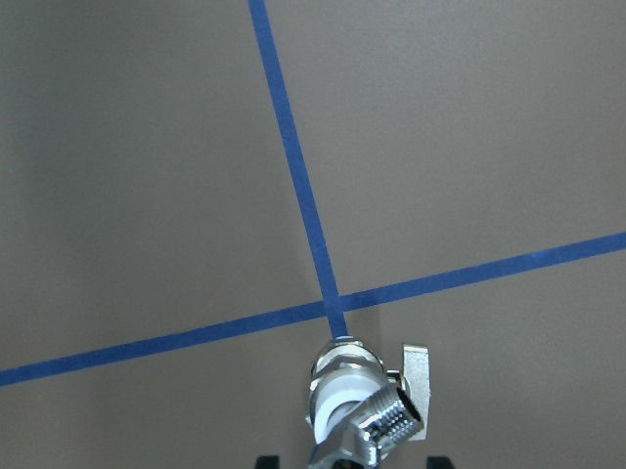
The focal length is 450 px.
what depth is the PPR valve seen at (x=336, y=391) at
188 mm

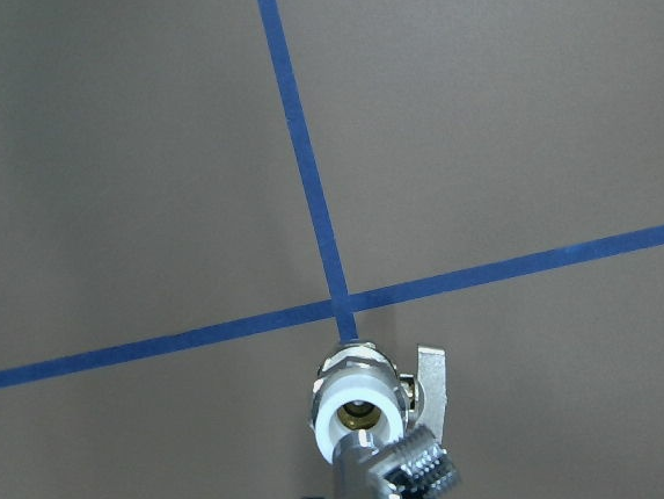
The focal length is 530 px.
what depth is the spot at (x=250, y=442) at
303 mm

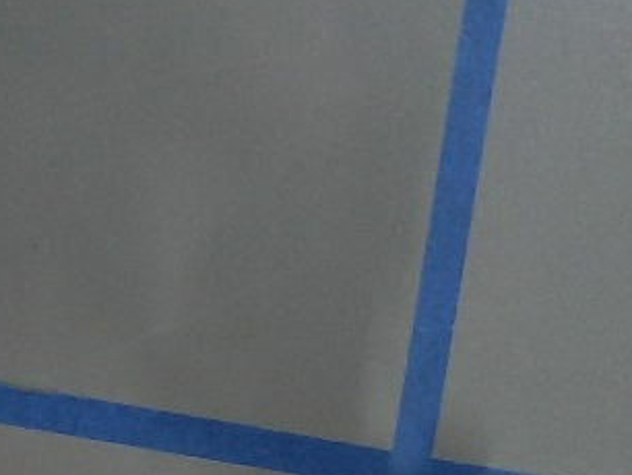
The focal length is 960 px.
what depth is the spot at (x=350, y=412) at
233 mm

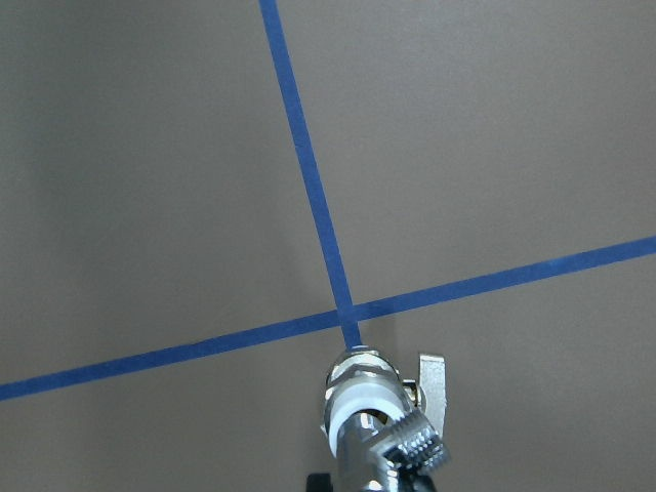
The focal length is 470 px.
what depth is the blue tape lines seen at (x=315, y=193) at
287 mm

